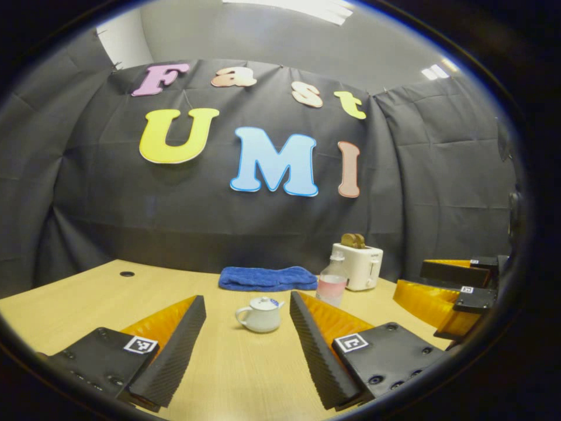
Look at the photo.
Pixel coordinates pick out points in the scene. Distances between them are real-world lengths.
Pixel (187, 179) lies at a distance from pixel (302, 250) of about 24in.
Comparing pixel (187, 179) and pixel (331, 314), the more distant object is pixel (187, 179).
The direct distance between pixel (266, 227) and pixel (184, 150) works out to 20in.
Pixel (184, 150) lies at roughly 26in from the camera.
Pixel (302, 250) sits 31in from the camera.
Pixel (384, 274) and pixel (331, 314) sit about 37in from each other.
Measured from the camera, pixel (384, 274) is 33in away.
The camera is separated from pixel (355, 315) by 16in.
